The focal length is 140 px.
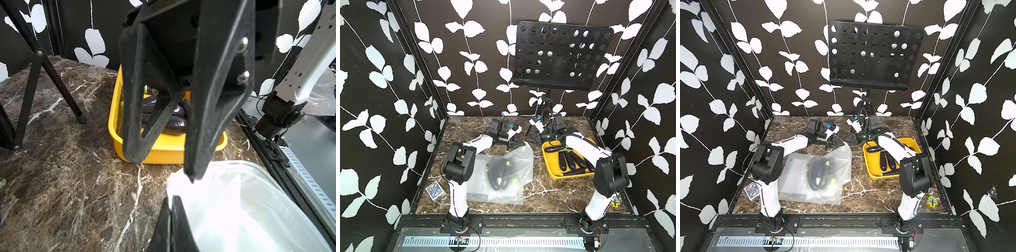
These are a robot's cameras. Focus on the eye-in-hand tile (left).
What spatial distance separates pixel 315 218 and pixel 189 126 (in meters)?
0.438

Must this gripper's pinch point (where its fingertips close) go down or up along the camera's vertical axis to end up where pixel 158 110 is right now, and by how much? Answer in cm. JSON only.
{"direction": "up", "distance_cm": 6.0}

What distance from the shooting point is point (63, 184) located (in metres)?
0.237

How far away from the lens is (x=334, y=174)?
43.7cm

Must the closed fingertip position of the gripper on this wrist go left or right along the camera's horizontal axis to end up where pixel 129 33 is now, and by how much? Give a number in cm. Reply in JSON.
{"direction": "left", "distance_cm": 2.4}

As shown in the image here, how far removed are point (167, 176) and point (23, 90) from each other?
1.391 ft

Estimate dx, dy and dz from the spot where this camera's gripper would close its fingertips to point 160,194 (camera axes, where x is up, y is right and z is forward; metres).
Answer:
(-0.070, -0.014, 0.167)

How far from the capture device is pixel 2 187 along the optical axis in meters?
0.214

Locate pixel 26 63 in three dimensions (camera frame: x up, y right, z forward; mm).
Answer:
(187, -450, 447)

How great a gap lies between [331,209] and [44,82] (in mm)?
815

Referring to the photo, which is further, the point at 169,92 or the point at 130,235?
the point at 130,235

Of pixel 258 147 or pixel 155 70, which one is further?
pixel 258 147

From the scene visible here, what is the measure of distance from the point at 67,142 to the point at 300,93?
0.530 m

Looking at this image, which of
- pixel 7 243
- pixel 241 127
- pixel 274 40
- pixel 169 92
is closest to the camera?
pixel 274 40

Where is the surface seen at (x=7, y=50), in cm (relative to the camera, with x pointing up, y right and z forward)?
(19.7, -44.6, 39.1)

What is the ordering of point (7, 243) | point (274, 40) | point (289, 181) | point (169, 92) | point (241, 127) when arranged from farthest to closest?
point (241, 127)
point (289, 181)
point (7, 243)
point (169, 92)
point (274, 40)

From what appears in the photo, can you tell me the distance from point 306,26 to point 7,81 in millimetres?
1051

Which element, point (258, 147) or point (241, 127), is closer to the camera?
point (258, 147)

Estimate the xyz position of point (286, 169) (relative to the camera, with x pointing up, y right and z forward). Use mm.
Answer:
(-114, 336, 397)

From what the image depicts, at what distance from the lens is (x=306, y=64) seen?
30.3 centimetres

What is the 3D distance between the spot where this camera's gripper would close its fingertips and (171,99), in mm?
72

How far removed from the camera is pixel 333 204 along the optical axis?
0.348 metres

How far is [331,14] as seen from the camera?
0.257 m

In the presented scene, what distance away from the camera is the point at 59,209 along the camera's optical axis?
0.212 meters

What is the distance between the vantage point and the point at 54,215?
0.206 m

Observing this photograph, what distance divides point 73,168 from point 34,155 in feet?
0.241

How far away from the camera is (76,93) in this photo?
16.12 inches
